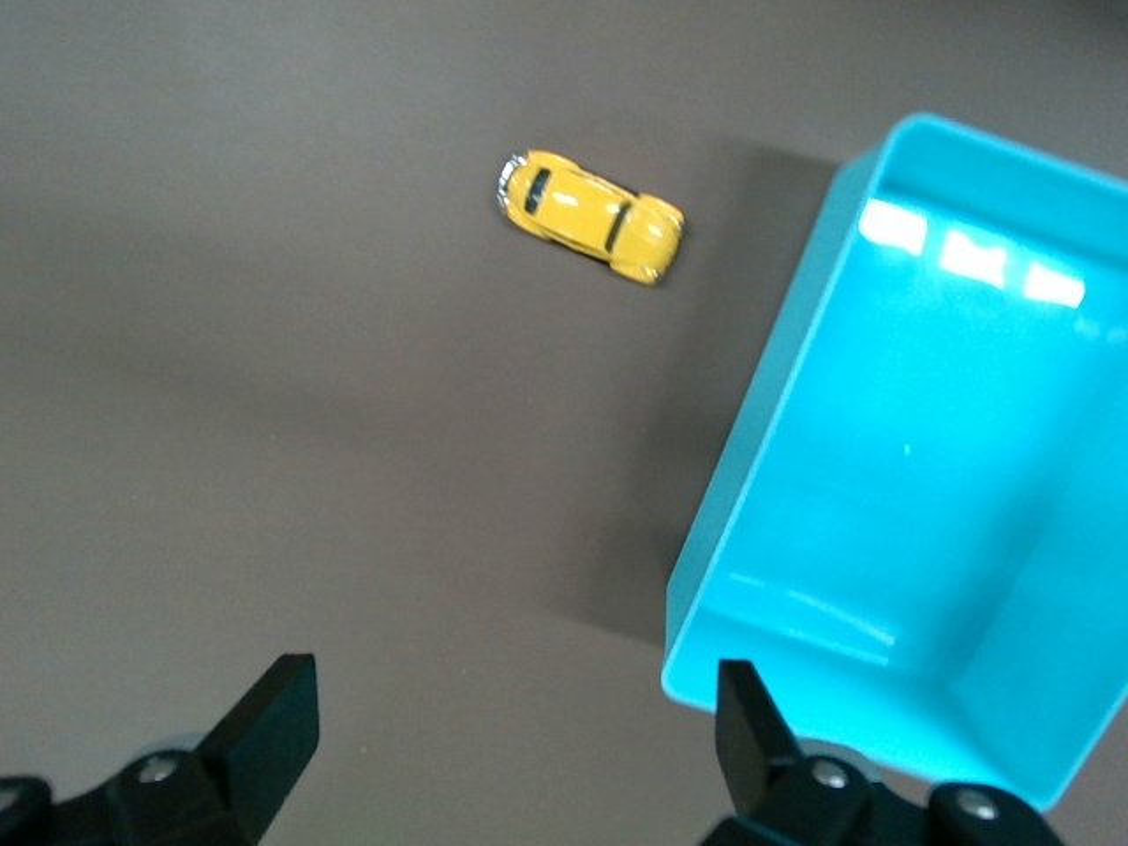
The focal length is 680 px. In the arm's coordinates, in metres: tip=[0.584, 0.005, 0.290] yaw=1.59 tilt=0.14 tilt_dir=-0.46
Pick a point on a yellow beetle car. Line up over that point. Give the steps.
Yellow beetle car: pixel (570, 207)
Where the gripper would land: (575, 410)
Offset right in the image ≈ -0.002 m
Offset up in the image ≈ 0.125 m
Image right, in the arm's axes = (cos(yaw), sin(yaw)) = (cos(1.59), sin(1.59)) = (-0.019, 1.000)
Image up, in the arm's axes = (-sin(yaw), cos(yaw)) = (-1.000, -0.019)
Move = offset right × image right + offset up × image up = -0.002 × (-0.019, 1.000) + 0.125 × (-1.000, -0.019) = (-0.125, -0.004) m
Target = tip + move = (0.584, 0.005) + (-0.125, -0.004) = (0.459, 0.001) m
Length of the move = √((-0.125)² + (-0.004)²) = 0.125 m
Lined up before moving (within 0.02 m)? 0.125 ≥ 0.02, so no
